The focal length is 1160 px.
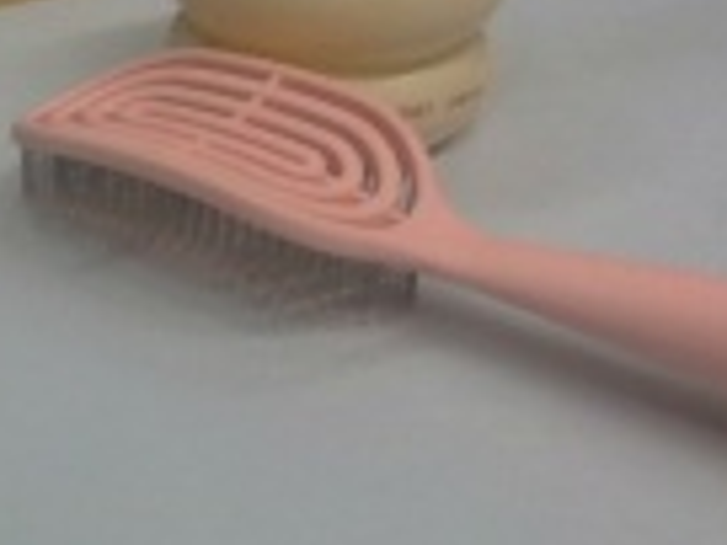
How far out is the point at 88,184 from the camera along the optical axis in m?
0.329

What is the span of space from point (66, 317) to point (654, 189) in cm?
18.0

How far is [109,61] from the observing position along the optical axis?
0.413 meters

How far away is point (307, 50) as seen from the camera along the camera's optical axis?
33.8cm

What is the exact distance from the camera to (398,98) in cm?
34.7

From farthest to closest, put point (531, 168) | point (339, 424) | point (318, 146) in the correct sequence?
point (531, 168) → point (318, 146) → point (339, 424)

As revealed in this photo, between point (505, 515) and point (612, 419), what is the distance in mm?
42

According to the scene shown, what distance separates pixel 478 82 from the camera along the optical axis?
0.369m

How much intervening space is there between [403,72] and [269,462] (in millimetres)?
139

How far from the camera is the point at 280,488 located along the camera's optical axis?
0.248m

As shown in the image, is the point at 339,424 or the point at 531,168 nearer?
the point at 339,424

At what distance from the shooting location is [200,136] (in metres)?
0.304

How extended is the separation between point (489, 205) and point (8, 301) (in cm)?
14.3

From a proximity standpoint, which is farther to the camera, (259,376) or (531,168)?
(531,168)

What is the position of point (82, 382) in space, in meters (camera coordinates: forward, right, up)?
(0.269, -0.066, -0.026)

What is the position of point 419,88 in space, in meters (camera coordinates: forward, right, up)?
(0.351, 0.014, 0.053)

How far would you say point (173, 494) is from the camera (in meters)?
0.243

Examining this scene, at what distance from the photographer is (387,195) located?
30.1 centimetres

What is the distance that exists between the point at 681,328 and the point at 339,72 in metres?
0.125

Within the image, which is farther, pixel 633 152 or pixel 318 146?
pixel 633 152

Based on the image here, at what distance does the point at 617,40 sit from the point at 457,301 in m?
0.185

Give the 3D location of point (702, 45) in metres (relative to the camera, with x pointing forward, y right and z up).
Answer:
(0.460, 0.117, 0.081)

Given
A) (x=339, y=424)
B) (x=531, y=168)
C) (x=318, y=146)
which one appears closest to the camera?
(x=339, y=424)
